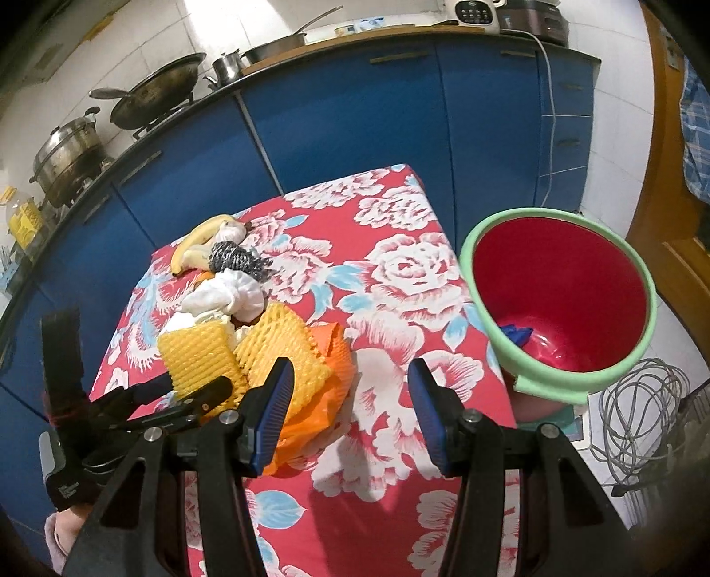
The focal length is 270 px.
[INFO] the spot at pixel column 186, row 293 z-depth: 13.7 inches.
[INFO] farther from lens, the spot at pixel column 186, row 343 or the spot at pixel column 516, row 481: The spot at pixel column 186, row 343.
[INFO] the spot at pixel column 465, row 224 range from camera: 32.4 inches.
[INFO] straight-line distance the spot at pixel column 292, row 350 to the spot at pixel column 396, row 385: 3.1 inches.
